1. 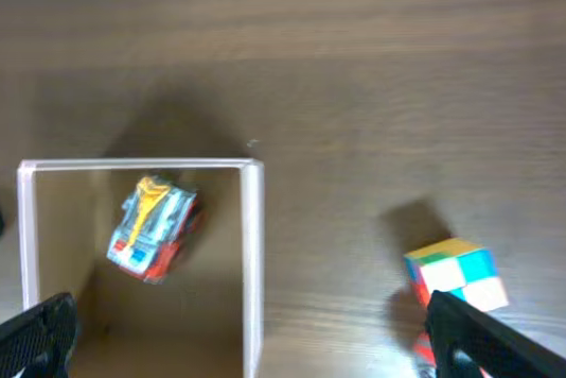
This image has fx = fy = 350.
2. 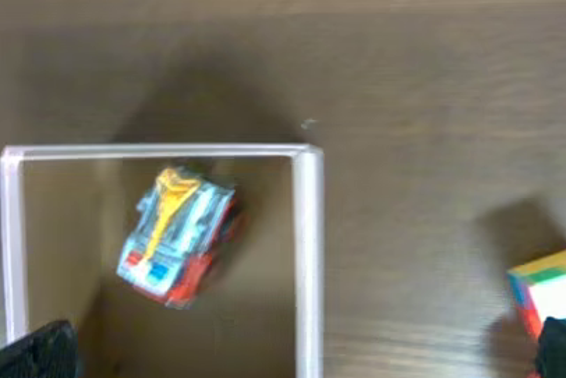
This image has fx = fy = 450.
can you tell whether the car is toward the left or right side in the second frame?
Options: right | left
left
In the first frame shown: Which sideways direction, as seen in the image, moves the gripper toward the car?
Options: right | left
left
